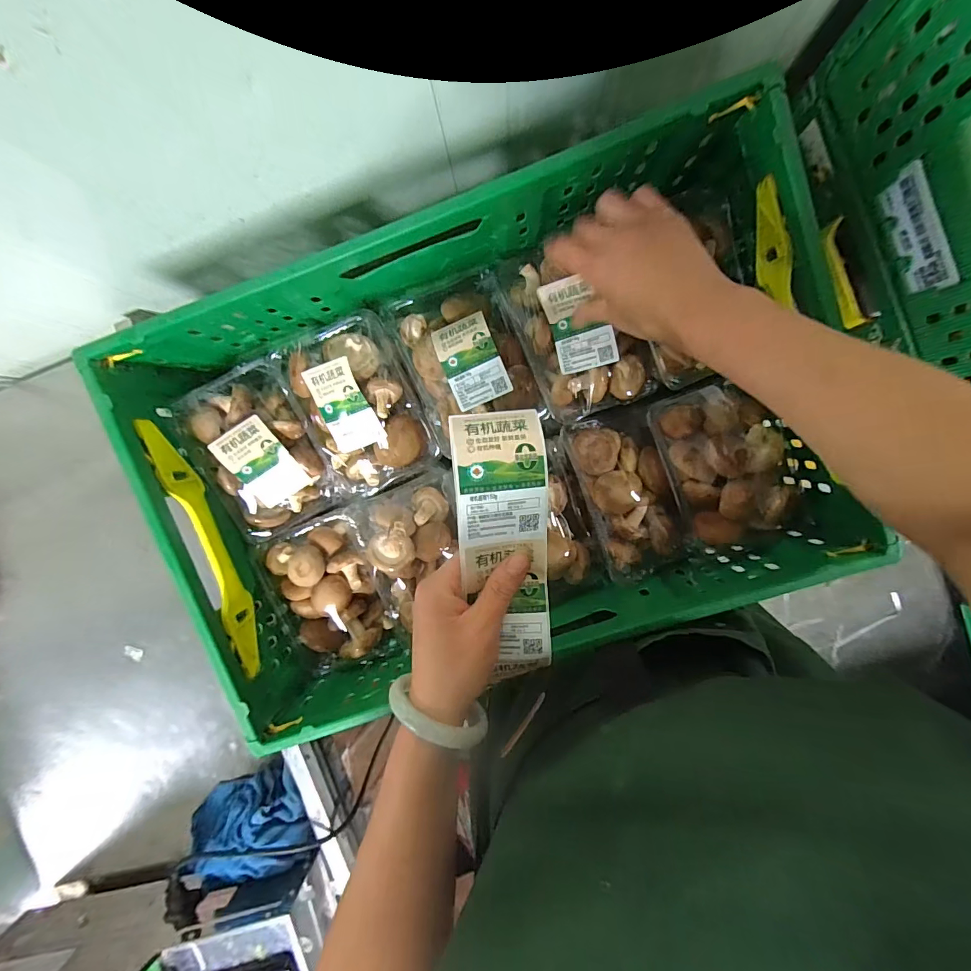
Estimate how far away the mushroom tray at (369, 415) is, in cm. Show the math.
Endpoints: (325, 328), (395, 482)
Actual size ≈ 17.8 cm
Size in pixels = √((395 − 325)² + (482 − 328)²) = 169 px
Focal length ≈ 450 px
Distance from the camera = focal length × actual size / size in pixels = 450 × 17.8 / 169 = 47.4 cm
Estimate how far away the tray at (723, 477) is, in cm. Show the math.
Endpoints: (701, 388), (753, 539)
Actual size ≈ 16.1 cm
Size in pixels = √((753 − 701)² + (539 − 388)²) = 160 px
Distance from the camera = focal length × actual size / size in pixels = 450 × 16.1 / 160 = 45.3 cm
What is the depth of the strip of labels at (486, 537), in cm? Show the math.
Endpoints: (494, 412), (517, 674)
Actual size ≈ 17.9 cm
Size in pixels = √((517 − 494)² + (674 − 412)²) = 263 px
Distance from the camera = focal length × actual size / size in pixels = 450 × 17.9 / 263 = 30.6 cm
